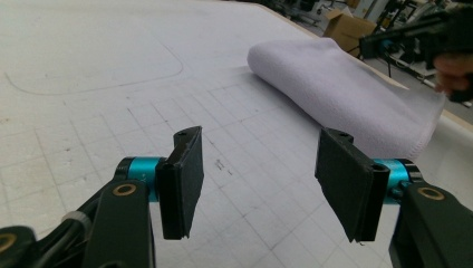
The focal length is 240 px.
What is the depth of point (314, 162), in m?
0.204
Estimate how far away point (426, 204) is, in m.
0.060
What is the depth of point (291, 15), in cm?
326.8
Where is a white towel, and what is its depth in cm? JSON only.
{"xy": [388, 114], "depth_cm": 22.6}
